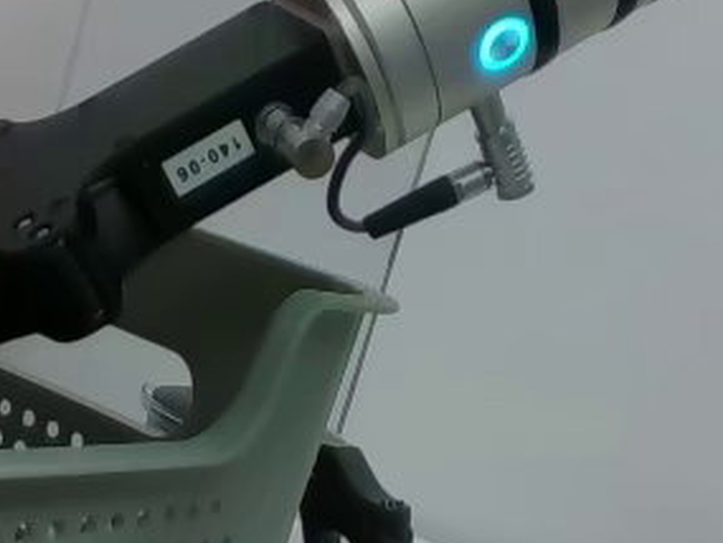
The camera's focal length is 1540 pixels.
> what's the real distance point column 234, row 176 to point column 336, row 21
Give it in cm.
about 4.5 centimeters
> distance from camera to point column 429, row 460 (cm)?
about 99.6 centimeters
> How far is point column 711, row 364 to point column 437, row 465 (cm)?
about 18.4 centimeters
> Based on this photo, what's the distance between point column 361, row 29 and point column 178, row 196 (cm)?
about 5.8 centimeters
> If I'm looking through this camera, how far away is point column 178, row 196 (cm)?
about 37.2 centimeters
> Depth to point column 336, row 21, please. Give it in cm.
about 35.7 centimeters
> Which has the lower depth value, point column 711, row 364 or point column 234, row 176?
point column 234, row 176
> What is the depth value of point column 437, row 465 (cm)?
about 99.5 centimeters
